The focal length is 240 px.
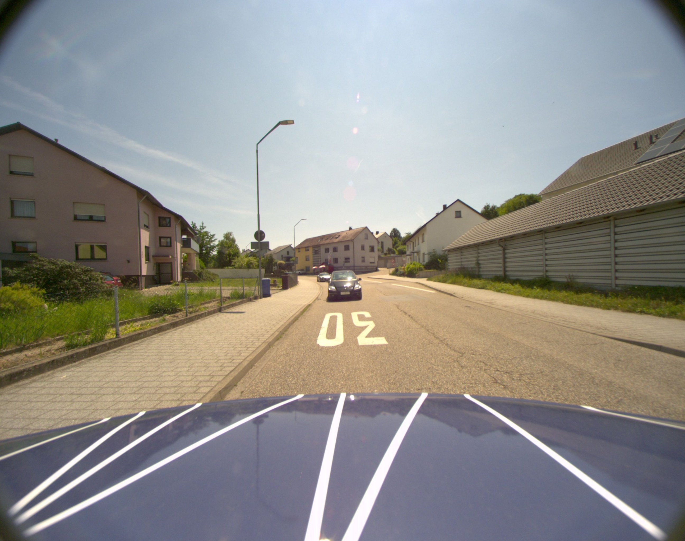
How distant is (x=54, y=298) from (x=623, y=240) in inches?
717

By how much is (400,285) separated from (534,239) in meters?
10.6

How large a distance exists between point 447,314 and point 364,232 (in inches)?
1930

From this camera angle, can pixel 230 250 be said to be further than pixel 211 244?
No

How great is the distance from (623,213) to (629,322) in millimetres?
3800

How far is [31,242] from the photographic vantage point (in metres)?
16.2

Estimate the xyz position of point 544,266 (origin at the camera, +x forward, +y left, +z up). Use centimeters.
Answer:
(1085, -906, 31)

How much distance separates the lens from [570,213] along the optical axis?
1020 cm

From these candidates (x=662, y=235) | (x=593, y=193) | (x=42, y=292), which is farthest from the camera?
(x=593, y=193)

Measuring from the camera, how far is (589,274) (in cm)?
891

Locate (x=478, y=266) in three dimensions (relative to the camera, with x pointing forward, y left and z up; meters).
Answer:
(16.32, -9.14, 0.44)

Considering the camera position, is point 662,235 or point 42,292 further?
point 42,292

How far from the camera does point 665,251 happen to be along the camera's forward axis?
6.73 metres

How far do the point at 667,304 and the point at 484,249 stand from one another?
968 centimetres

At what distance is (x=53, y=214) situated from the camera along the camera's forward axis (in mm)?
16578

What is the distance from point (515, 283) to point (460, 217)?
70.0ft

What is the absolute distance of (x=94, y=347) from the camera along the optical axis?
4.45m

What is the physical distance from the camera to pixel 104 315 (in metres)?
6.59

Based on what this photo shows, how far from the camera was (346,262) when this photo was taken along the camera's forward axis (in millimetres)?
56700

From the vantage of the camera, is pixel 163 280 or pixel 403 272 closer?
pixel 163 280

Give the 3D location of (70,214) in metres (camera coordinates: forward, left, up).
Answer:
(16.93, 19.23, 4.10)

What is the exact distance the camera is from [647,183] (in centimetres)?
821

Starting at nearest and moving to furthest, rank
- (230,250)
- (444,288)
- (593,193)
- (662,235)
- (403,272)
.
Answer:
(662,235) → (593,193) → (444,288) → (403,272) → (230,250)
